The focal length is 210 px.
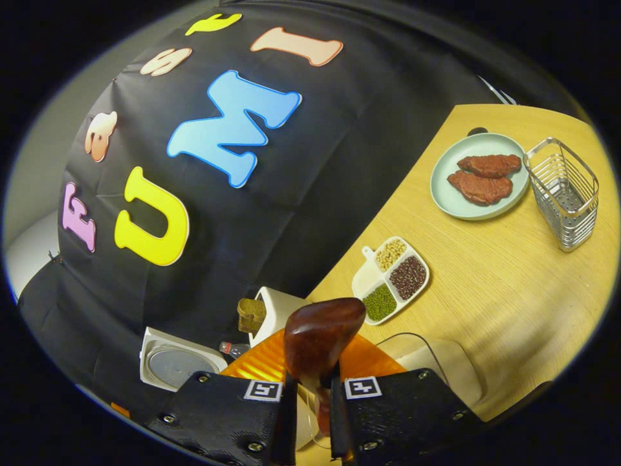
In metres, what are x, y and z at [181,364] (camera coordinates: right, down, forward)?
(-0.310, 0.352, 0.327)

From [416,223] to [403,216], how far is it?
5.5cm

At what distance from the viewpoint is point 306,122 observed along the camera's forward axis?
49.6 cm

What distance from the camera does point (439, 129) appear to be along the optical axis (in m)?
0.496

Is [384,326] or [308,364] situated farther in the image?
[384,326]

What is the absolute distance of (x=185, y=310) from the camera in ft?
2.120

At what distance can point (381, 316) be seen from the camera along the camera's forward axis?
1.045 ft

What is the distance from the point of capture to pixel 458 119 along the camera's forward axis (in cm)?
38.3

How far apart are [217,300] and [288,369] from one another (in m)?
0.692

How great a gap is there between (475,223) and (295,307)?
386mm

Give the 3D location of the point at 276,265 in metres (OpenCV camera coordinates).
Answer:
(-0.107, 0.114, 0.638)

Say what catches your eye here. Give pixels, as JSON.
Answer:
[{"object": "chopstick holder", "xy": [563, 192]}]

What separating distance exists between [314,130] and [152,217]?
23.06 inches

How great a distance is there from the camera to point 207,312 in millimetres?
663

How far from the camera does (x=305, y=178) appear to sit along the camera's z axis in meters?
0.555

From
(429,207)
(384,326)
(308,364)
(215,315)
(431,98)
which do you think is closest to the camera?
(308,364)

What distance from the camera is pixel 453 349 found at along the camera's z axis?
171 millimetres

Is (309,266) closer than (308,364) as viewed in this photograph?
No
